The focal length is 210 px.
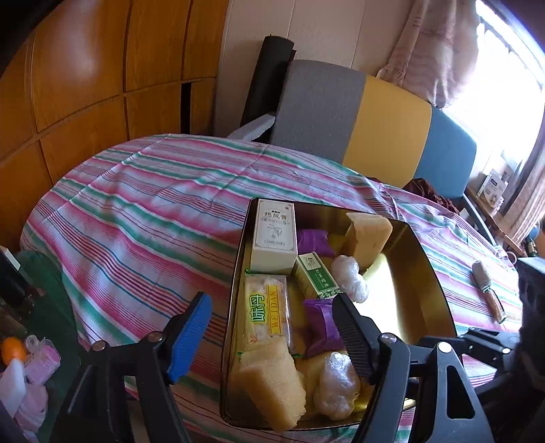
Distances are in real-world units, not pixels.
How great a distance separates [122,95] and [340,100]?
0.945 metres

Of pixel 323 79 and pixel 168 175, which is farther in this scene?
pixel 323 79

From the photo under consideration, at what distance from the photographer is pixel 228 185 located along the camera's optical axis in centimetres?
39.8

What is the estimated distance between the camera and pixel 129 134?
0.638 m

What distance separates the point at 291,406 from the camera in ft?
0.351

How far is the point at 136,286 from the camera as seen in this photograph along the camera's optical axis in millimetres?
221

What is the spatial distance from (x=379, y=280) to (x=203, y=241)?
0.271 meters

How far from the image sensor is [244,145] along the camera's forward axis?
52.3 centimetres

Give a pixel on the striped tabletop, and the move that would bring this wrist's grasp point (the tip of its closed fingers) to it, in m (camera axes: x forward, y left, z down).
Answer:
[146,211], offset (0.185, 0.214, -0.081)

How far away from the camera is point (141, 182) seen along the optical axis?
0.376 metres

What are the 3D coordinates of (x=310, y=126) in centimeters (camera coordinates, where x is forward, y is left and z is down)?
(89.8, -19.0, -54.0)

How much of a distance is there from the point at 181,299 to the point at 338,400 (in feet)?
0.655

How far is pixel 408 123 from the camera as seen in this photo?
73.8 cm

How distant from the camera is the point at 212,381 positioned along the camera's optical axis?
0.544 ft

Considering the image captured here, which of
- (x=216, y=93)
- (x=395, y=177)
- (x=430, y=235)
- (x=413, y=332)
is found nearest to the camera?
(x=413, y=332)

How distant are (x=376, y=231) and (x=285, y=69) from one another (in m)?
1.061

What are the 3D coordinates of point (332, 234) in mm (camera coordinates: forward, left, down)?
(338, -103, -7)

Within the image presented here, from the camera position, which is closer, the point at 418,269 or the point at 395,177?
the point at 418,269
